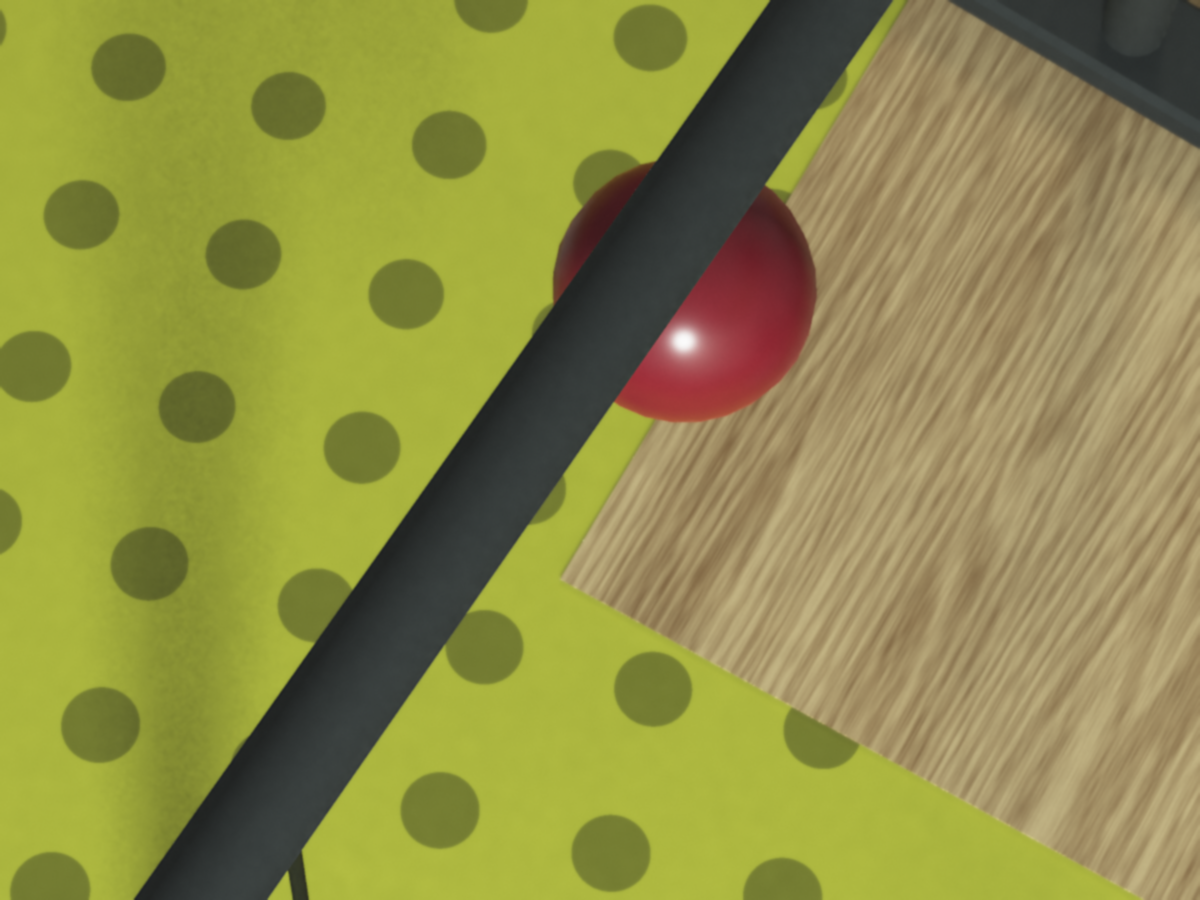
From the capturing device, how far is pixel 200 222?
3.399 ft

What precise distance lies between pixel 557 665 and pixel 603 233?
35.2cm

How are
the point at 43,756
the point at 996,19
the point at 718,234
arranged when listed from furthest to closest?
the point at 996,19, the point at 43,756, the point at 718,234

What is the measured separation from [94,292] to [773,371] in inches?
15.58

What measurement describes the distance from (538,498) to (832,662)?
38.8 centimetres

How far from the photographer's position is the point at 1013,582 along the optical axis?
3.313 feet

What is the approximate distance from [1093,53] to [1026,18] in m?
0.019

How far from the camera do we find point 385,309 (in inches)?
40.54

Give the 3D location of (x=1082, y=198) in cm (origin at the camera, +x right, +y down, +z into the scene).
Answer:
(12.1, -6.3, 104.5)

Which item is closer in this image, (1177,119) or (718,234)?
(718,234)

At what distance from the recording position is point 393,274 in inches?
40.67

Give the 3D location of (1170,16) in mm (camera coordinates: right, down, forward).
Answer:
(141, -107, 1031)

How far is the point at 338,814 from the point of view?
3.234 feet

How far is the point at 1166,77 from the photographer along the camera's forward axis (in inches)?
41.09

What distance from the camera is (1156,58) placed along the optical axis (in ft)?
3.430

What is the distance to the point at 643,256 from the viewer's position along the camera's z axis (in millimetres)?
629

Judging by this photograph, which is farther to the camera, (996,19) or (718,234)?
(996,19)

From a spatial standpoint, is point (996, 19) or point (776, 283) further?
point (996, 19)

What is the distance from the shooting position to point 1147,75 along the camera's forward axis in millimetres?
1044

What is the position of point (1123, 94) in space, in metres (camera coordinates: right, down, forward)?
(0.132, -0.089, 1.047)

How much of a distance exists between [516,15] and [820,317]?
0.112 meters

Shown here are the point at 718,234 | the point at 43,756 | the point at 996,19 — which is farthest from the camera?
the point at 996,19

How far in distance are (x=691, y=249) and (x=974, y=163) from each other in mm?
425
